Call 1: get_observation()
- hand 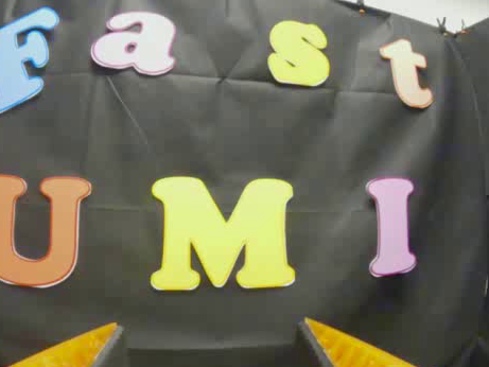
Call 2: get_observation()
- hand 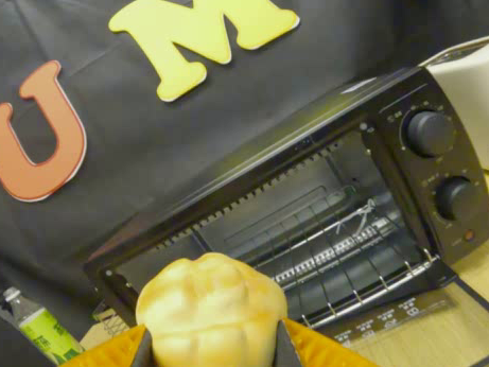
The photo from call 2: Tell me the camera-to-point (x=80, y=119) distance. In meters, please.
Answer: The depth is 0.674 m.
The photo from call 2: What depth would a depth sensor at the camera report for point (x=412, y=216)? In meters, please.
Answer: It's 0.243 m away.
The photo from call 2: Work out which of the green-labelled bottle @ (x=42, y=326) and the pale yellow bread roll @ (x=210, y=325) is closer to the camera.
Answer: The nearer one is the pale yellow bread roll.
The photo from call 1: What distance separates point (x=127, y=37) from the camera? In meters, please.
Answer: Looks like 0.872 m.
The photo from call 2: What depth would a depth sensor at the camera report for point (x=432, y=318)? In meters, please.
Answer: Estimated at 0.223 m.
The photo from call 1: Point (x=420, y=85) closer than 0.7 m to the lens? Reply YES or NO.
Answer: NO
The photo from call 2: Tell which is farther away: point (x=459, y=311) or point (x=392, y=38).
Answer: I think point (x=392, y=38).
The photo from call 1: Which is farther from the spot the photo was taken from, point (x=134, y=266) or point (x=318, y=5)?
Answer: My answer is point (x=318, y=5).
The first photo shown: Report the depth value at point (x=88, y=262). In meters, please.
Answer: I'd say 0.708 m.
